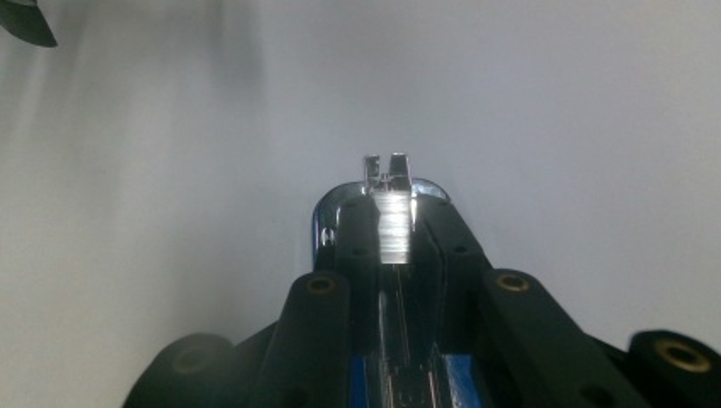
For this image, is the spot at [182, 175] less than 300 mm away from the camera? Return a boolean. True
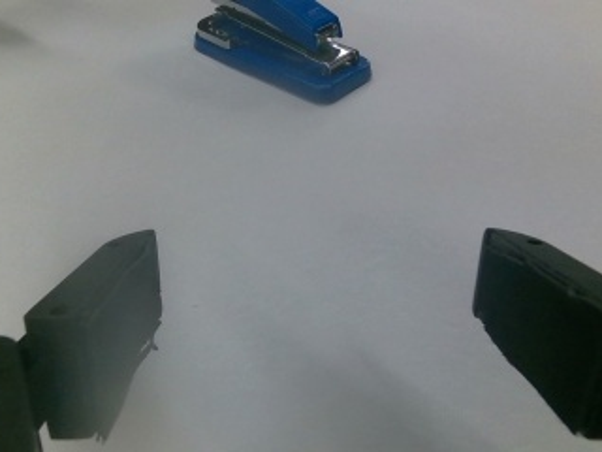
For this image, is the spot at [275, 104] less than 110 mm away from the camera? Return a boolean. False
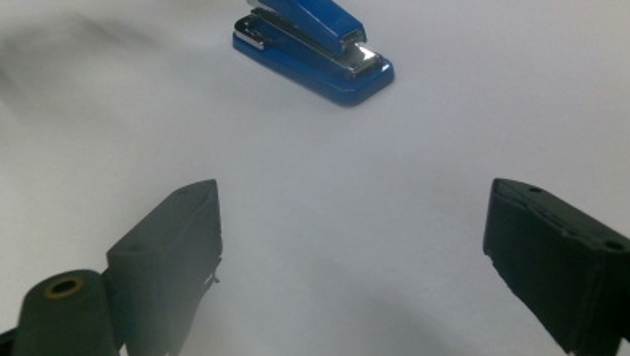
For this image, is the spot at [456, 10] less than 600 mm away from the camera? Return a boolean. True
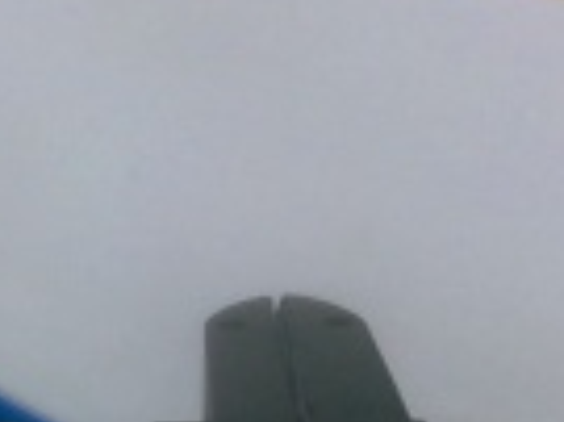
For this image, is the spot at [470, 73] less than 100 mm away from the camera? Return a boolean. False
